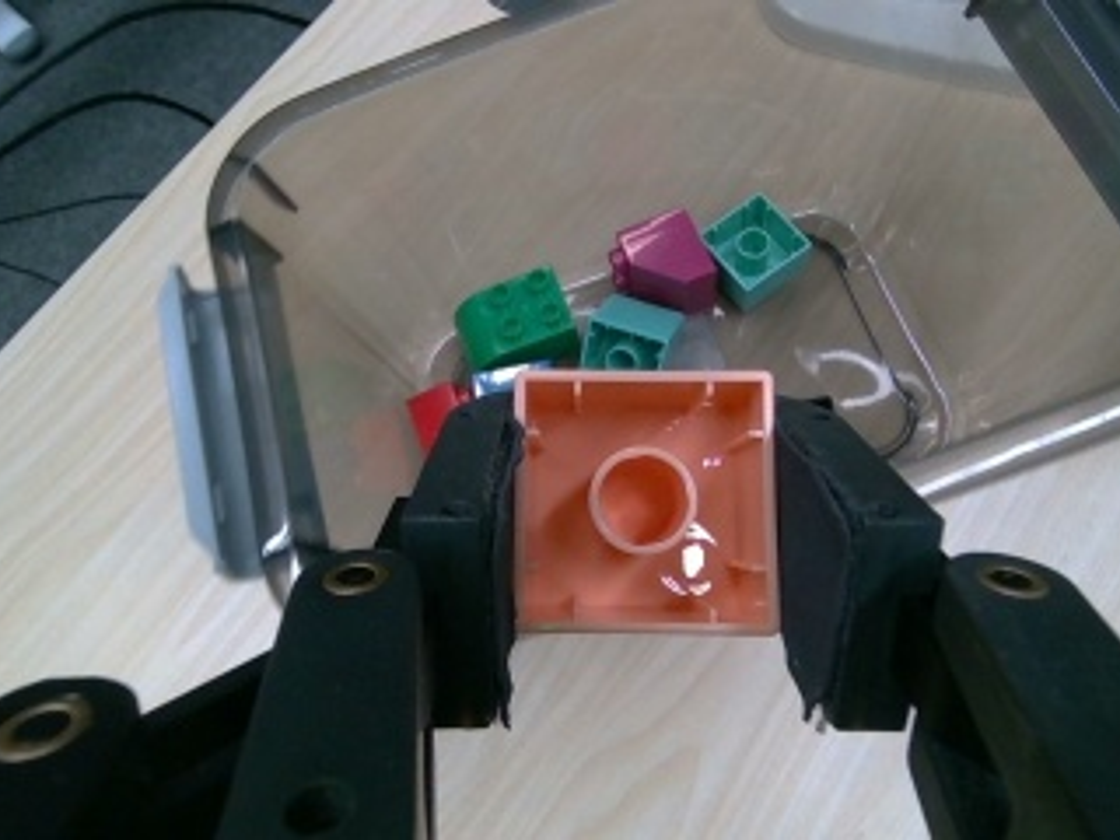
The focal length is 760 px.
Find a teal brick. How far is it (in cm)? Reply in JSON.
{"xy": [761, 250], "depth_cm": 30.6}
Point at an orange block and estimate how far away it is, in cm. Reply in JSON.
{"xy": [649, 446], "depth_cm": 10.4}
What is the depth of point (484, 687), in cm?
8.0
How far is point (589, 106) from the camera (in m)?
0.251
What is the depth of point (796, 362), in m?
0.309
